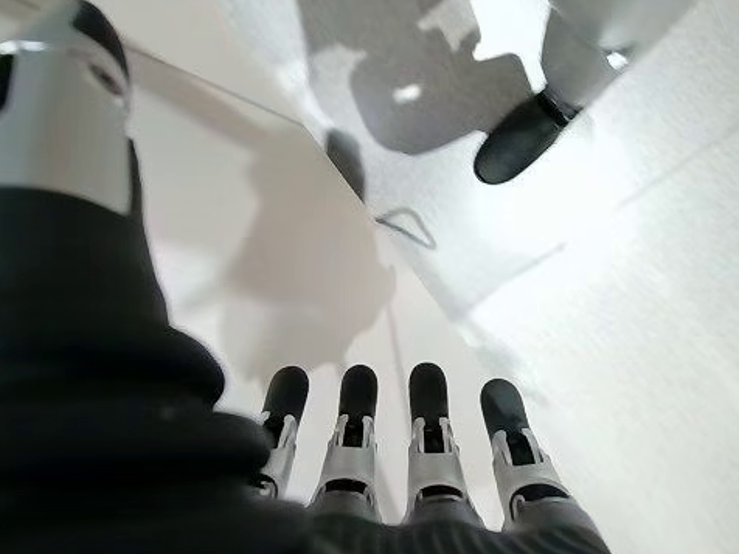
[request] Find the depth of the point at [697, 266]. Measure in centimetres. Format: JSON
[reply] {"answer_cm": 59.3}
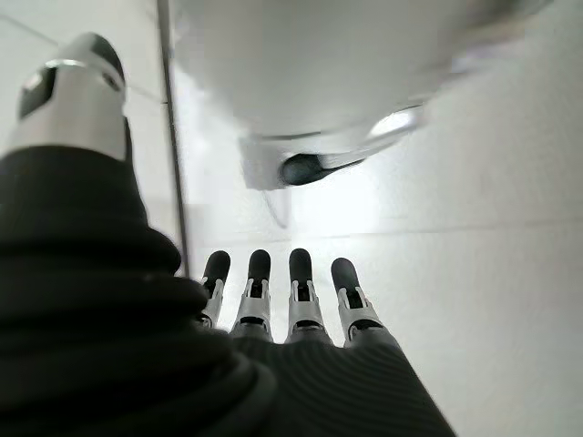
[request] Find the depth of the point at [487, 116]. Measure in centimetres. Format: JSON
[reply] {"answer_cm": 56.4}
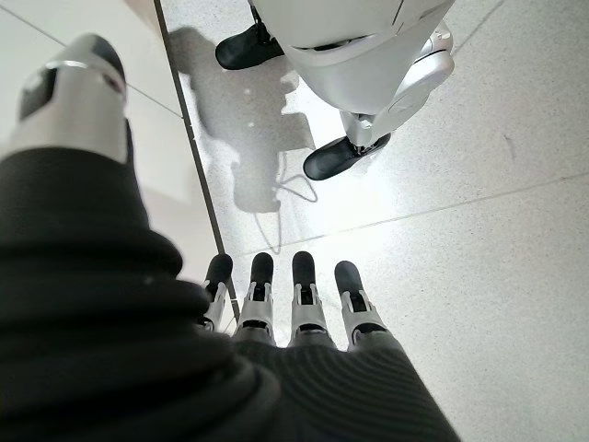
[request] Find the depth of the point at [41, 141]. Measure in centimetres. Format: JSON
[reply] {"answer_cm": 6.3}
